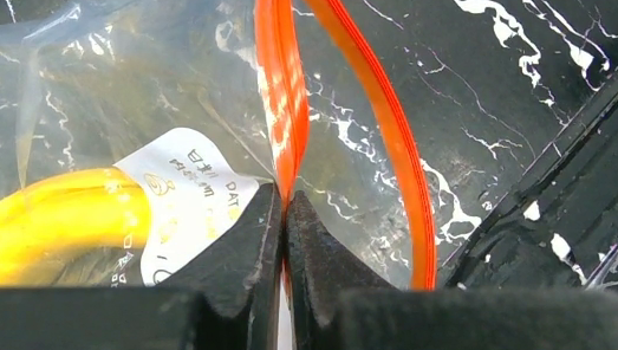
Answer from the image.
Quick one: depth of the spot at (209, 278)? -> 85 millimeters.
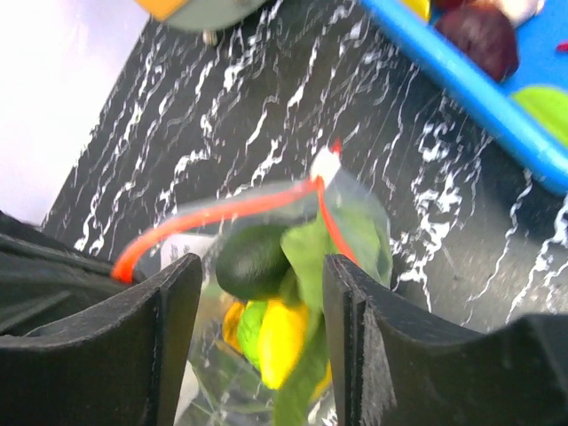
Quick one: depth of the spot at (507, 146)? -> 354 millimeters.
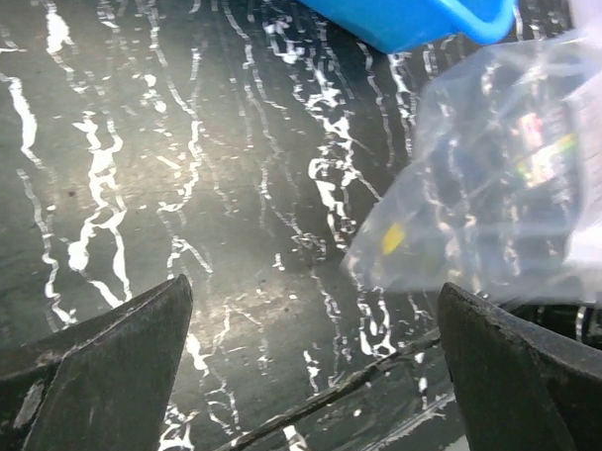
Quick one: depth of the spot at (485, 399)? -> 101 millimeters.
